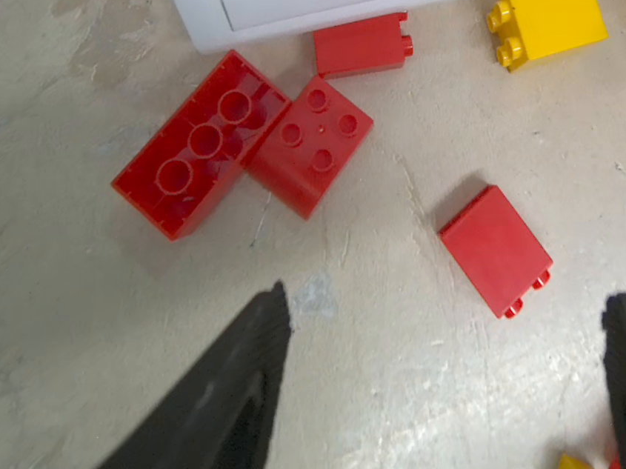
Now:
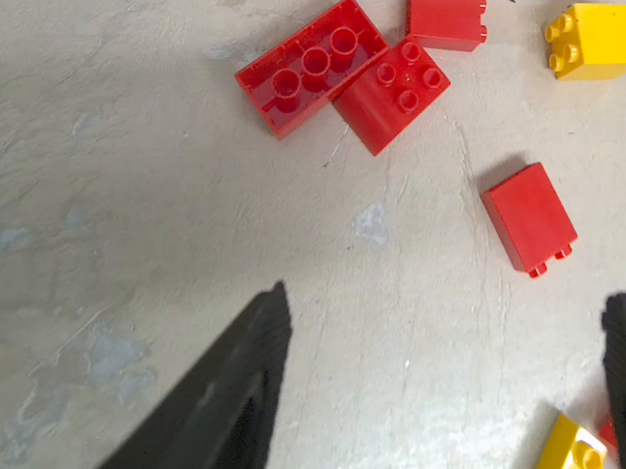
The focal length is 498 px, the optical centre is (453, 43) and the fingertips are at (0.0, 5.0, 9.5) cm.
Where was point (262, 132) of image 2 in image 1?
[163, 234]
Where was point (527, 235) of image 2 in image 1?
[493, 273]
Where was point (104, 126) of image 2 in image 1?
out of view
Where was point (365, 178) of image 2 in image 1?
[300, 248]
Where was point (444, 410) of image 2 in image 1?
out of view
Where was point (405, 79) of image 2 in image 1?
[315, 134]
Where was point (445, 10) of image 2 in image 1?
[356, 34]
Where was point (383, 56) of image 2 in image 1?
[285, 113]
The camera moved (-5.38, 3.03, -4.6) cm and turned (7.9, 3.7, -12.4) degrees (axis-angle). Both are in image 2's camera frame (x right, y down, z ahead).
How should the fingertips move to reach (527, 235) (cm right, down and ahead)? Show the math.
Same point in image 1: (493, 273)
Lens distortion: small
Without the rotation = (493, 273) rotated by (-7.9, -3.7, 12.4) degrees = (401, 362)
Shift in y = 362 − 235 = 127 px
Pixels from centre = 362 − 43 = 319 px
Depth = (focal length × move down − pixels from centre × move ahead) / shift = (498 × 3.03 − 319 × (-4.6)) / 127 = (1508.94 − (-1467.4)) / 127 = 2976.34 / 127 = 23.4 cm
Right of the camera ≈ 3.5 cm
Down from the camera ≈ 8.5 cm
From the fingertips = (right, down, depth) − fingertips = (3.5, 8.5, 23.4) − (0.0, 5.0, 9.5) = (3.5, 3.5, 13.9) cm
Is that point where the fingertips would close? no
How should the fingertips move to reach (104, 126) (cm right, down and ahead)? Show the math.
Same point in image 1: out of view, so can't triangulate
Depth by eye ≈ 21.7 cm
Right of the camera ≈ -15.2 cm
Down from the camera ≈ 3.4 cm
From the fingertips = (right, down, depth) − fingertips = (-15.2, 3.4, 21.7) − (0.0, 5.0, 9.5) = (-15.2, -1.6, 12.2) cm
Is that point where the fingertips would close? no
